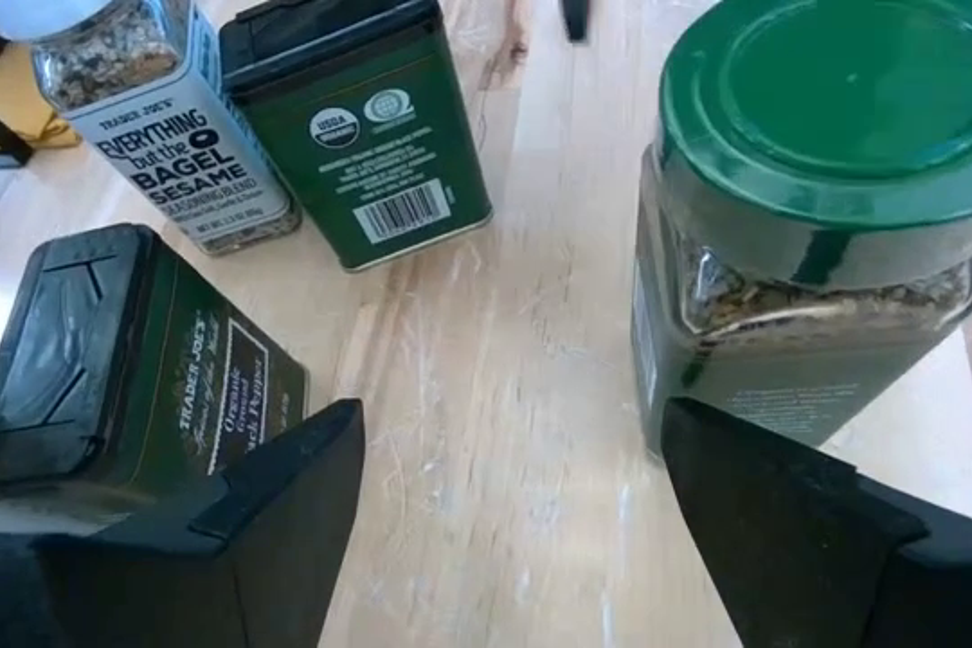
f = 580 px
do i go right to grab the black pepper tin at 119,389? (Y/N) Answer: N
